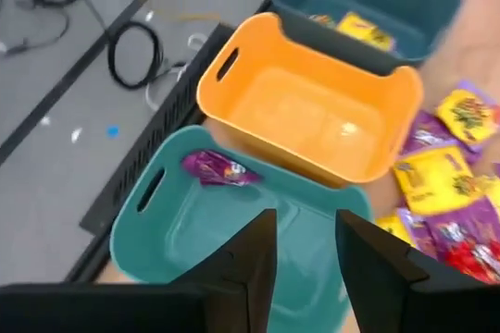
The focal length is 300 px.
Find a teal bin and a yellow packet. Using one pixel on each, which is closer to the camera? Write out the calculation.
Teal bin: at (415, 19), depth ≈ 40.5 cm
Yellow packet: at (433, 172), depth ≈ 33.0 cm
Comparison: 33.0 < 40.5
Answer: yellow packet
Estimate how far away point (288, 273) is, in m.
0.310
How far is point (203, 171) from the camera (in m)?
0.309
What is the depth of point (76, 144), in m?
1.307
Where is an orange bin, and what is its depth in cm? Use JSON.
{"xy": [318, 115], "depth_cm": 37.5}
